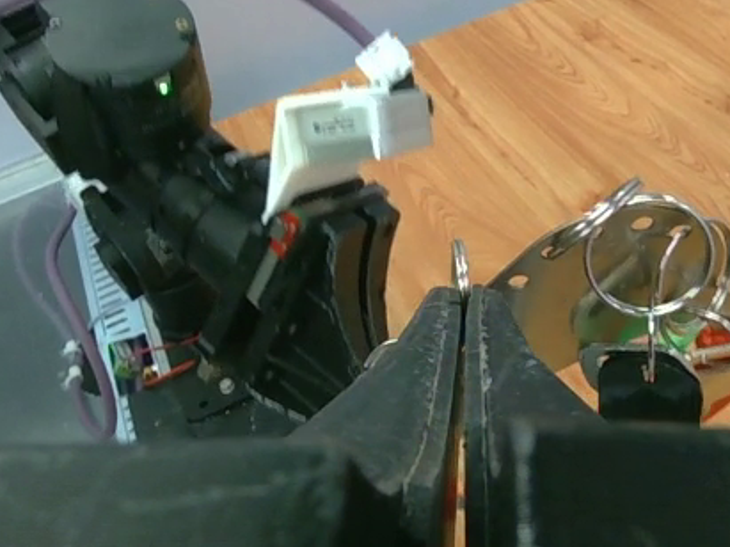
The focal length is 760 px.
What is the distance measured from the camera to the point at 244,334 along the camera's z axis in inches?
13.87

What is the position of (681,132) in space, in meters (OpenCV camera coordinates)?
(0.291, -0.130, 0.664)

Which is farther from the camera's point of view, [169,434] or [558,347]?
[169,434]

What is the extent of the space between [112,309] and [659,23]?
61.4 cm

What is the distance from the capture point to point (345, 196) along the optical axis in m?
0.33

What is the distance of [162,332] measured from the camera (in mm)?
619

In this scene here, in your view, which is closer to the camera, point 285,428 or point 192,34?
point 192,34

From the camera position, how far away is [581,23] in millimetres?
803

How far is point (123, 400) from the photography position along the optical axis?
601 millimetres

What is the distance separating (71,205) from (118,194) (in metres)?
0.40

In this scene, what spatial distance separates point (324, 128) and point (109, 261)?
27.7 centimetres

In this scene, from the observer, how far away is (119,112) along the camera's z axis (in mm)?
318

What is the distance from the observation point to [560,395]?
89 mm

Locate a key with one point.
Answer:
(649,389)

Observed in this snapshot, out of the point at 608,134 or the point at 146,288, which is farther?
the point at 608,134

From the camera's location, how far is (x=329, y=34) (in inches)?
33.29

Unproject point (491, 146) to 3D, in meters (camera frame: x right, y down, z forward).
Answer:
(0.120, -0.120, 0.703)

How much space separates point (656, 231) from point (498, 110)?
24.07 inches
